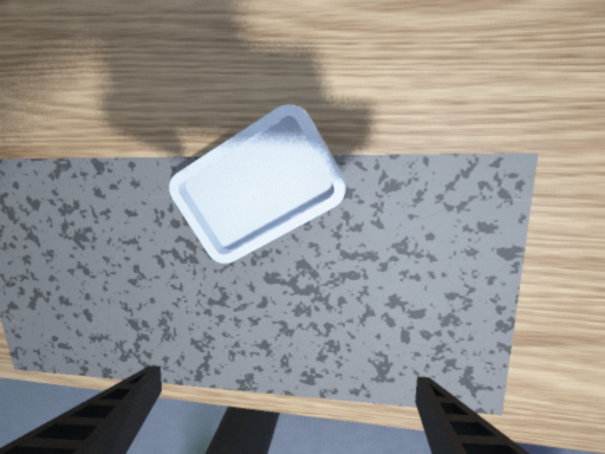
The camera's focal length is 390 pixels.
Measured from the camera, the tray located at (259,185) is 324 millimetres away.
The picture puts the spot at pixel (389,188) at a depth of 310 millimetres.
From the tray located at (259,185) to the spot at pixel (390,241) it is 119 millimetres.
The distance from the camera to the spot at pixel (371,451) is 1531 millimetres.
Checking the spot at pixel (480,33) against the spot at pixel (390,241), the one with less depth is the spot at pixel (480,33).
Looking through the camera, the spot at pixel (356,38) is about 284 millimetres away.
